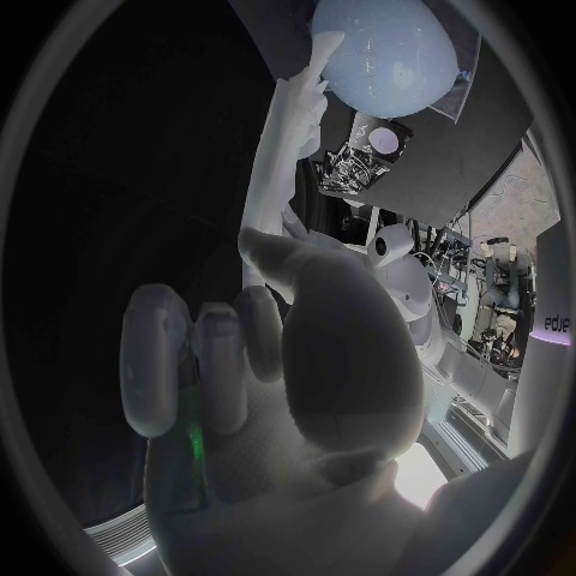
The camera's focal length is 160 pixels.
Question: How far from pixel 357,147 is pixel 345,172? I need it in cm.
Answer: Approximately 12.6 cm.

Question: what is the distance from camera to pixel 196,180 minus the distance to pixel 357,147
I need it in cm.
Answer: Approximately 6.8 cm.

Question: What distance is pixel 345,172 from the camera at? I need it in cm.
Answer: Approximately 51.2 cm.

Question: How far from pixel 383,197 is pixel 196,180? I need it in cm.
Answer: Approximately 70.1 cm.

Question: Pixel 161,160 vs pixel 169,263, which is nearer the lens?
Answer: Pixel 161,160.

Question: Using depth, how far is pixel 161,160 from pixel 204,174? I need it in cm.
Answer: Approximately 16.3 cm.

Question: Depth estimate for pixel 204,174, please. I need it in cm.
Answer: Approximately 47.4 cm.

